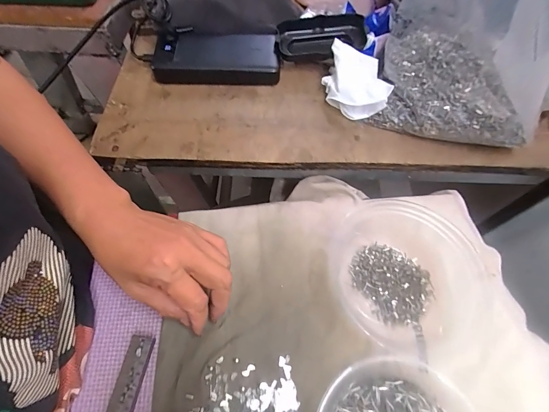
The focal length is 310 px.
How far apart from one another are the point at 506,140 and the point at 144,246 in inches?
14.41

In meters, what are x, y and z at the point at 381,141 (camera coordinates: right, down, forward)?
(0.123, -0.074, 0.353)

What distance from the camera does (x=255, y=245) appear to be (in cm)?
31.9

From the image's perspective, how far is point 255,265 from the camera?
1.007 feet

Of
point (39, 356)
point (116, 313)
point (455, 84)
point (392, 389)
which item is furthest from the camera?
point (455, 84)

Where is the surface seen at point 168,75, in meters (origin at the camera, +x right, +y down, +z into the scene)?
(-0.131, -0.162, 0.383)

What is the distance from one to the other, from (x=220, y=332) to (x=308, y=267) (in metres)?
0.103

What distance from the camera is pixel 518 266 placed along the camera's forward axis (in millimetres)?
496

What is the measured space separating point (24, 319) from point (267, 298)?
0.591 feet

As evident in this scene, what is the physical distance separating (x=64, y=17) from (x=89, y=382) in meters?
0.566

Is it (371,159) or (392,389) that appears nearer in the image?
(392,389)

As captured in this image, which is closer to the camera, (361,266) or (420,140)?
(361,266)

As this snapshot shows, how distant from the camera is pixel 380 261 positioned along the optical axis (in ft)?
1.029

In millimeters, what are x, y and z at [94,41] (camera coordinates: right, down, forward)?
(-317, -290, 545)

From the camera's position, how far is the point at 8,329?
0.630 ft

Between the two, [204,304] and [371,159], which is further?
[371,159]

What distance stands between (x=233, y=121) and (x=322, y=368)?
27.3 cm

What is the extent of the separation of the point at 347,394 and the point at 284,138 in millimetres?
254

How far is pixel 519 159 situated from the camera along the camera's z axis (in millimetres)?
341

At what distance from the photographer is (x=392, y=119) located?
35.1cm

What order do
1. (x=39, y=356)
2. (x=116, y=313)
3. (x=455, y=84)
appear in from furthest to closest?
1. (x=455, y=84)
2. (x=116, y=313)
3. (x=39, y=356)

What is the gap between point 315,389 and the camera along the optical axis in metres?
0.255

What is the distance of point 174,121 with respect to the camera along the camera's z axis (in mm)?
360
